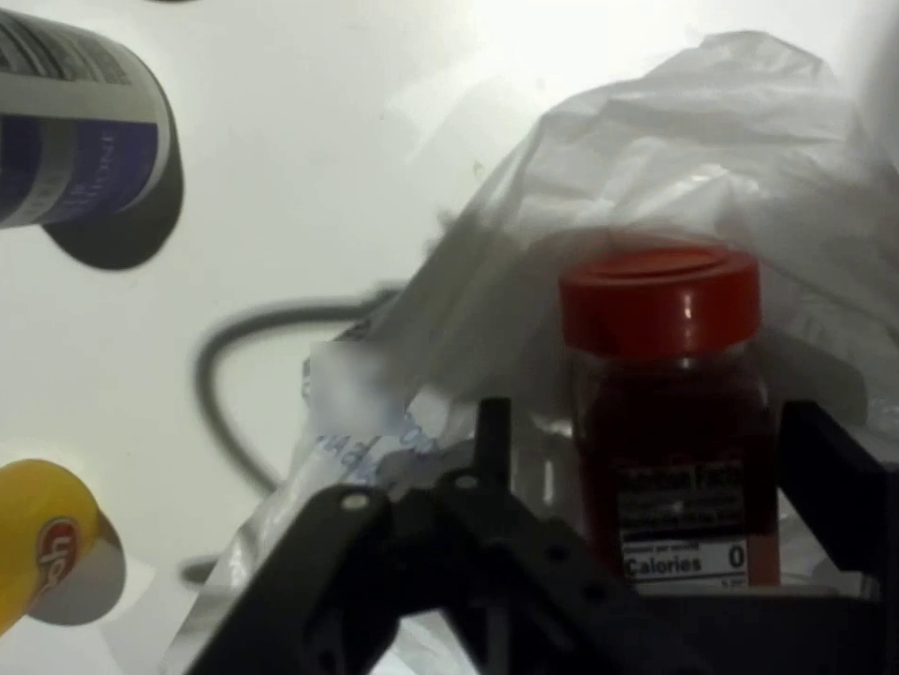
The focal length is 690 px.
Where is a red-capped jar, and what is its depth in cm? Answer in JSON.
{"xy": [674, 425], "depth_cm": 13.8}
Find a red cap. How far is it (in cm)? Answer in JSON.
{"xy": [657, 303], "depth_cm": 13.0}
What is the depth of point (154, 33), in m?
0.174
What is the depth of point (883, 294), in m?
0.162
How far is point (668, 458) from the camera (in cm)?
13.9
